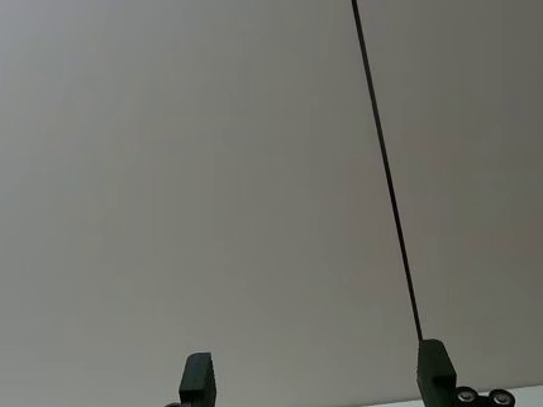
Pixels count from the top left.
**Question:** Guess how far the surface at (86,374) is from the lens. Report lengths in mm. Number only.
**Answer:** 582

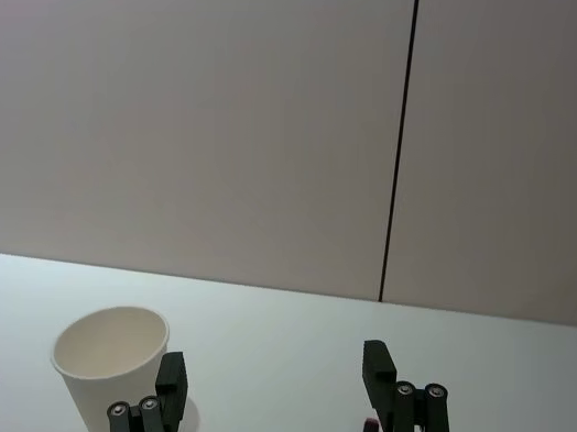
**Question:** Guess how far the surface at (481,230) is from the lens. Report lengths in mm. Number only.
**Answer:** 501

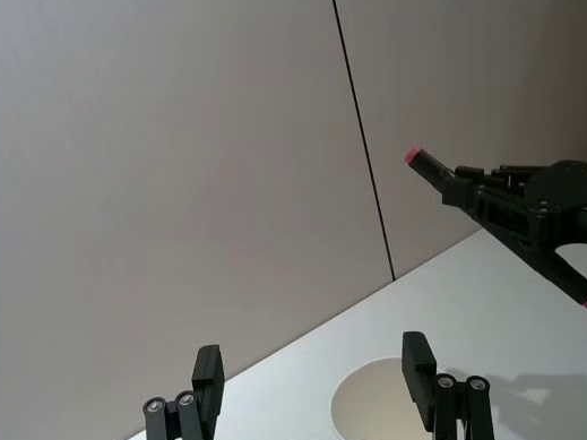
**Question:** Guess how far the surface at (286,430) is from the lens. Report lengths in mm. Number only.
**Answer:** 451

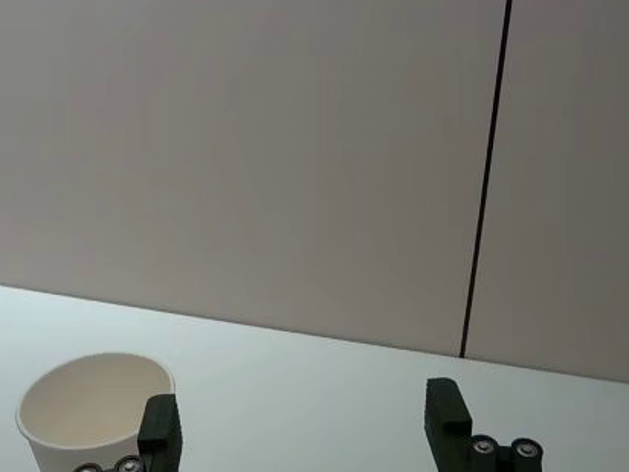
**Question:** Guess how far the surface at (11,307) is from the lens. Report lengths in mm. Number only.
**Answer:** 650

